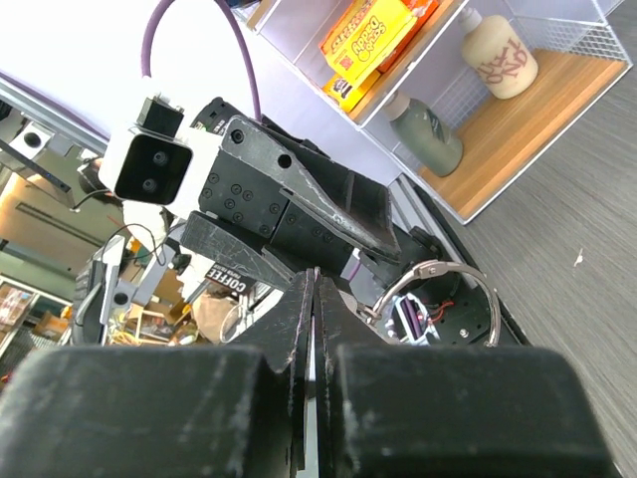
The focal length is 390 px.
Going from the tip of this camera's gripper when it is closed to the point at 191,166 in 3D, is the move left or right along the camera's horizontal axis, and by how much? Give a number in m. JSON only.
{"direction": "left", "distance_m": 0.075}

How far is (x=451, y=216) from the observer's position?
630 millimetres

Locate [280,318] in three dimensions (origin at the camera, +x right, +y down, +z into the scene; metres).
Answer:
(-0.010, 0.020, 0.099)

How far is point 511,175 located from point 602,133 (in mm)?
118

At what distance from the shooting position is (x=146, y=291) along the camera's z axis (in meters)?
0.728

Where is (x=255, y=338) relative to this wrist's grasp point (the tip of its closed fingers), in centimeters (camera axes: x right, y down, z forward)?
(-1.1, 0.4, -6.3)

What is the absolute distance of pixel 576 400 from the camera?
32 mm

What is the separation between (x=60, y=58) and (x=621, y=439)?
31.21 inches

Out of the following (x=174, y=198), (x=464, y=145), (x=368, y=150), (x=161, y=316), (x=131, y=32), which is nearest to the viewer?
(x=174, y=198)

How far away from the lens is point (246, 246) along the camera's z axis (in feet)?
0.713

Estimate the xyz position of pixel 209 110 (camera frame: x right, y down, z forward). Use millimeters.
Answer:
(-76, -88, 267)

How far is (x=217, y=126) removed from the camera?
26.0 cm

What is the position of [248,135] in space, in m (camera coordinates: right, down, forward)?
(-0.038, -0.055, 0.208)

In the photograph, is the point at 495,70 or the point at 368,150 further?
the point at 368,150

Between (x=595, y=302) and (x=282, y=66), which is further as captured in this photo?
(x=282, y=66)

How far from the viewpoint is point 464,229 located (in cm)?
59.4

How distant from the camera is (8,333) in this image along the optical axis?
3.086 metres

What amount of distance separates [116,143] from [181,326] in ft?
11.070

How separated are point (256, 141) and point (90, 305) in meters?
0.444

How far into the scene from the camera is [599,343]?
38.5 centimetres

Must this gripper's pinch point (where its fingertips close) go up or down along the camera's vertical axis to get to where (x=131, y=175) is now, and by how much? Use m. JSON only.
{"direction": "up", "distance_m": 0.053}

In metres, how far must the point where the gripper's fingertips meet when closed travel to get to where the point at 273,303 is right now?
0.805

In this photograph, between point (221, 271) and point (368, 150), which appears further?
point (221, 271)

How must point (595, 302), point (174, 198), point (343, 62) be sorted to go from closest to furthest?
point (174, 198) → point (595, 302) → point (343, 62)

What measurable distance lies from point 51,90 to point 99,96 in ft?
0.250

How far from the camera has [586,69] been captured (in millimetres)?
552

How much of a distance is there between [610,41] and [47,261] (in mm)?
5177
